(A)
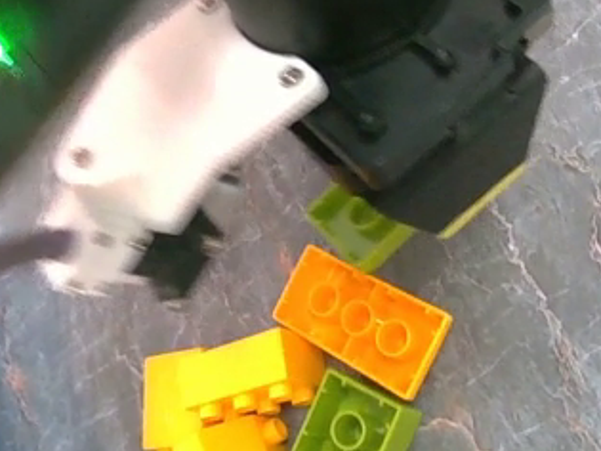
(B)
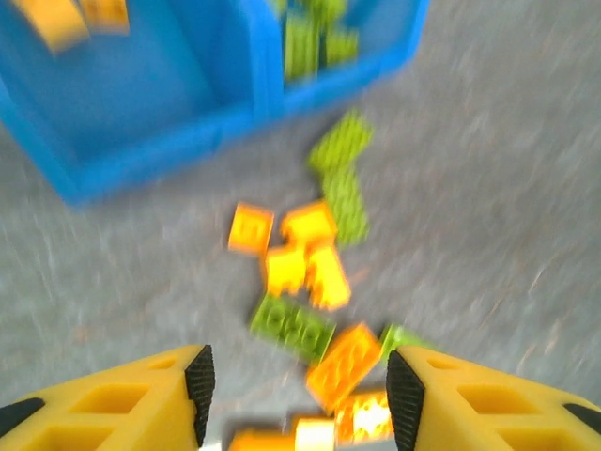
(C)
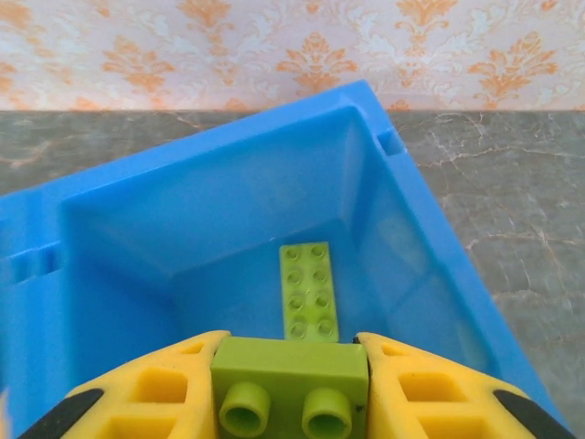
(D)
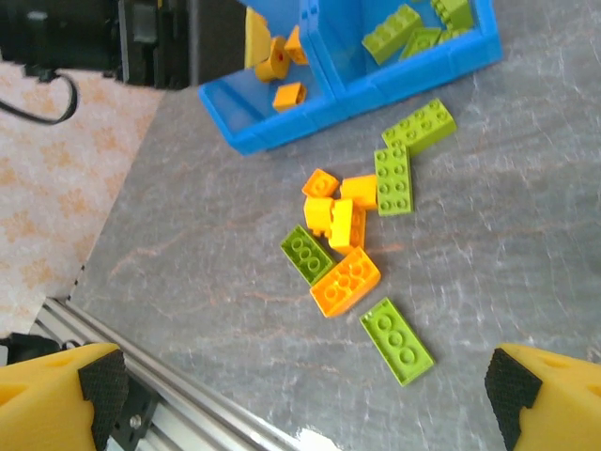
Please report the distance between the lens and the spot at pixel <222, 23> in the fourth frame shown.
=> around 20.9 cm
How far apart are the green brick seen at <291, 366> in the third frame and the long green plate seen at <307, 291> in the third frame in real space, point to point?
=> around 15.3 cm
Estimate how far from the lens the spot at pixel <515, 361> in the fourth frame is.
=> around 8.1 cm
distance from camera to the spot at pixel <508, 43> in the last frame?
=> around 35.5 cm
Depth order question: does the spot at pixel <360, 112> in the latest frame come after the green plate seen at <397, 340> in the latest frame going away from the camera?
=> yes
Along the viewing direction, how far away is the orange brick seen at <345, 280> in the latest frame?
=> around 33.7 cm
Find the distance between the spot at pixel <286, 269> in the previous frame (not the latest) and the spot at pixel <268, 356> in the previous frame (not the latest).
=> around 15.6 cm
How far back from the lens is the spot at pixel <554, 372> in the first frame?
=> around 25.4 cm
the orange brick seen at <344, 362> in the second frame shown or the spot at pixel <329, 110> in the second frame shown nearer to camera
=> the orange brick seen at <344, 362> in the second frame shown
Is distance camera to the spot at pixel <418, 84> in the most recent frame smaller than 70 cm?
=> yes
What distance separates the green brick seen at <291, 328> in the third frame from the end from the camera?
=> around 29.4 cm
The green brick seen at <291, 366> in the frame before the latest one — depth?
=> around 7.0 cm
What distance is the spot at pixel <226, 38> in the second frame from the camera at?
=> around 25.2 cm
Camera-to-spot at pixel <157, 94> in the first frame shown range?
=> around 17.8 cm
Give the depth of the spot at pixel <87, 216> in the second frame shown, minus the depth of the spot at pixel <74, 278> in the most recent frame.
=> -44.9 cm
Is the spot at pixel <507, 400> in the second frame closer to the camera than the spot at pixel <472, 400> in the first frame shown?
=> yes
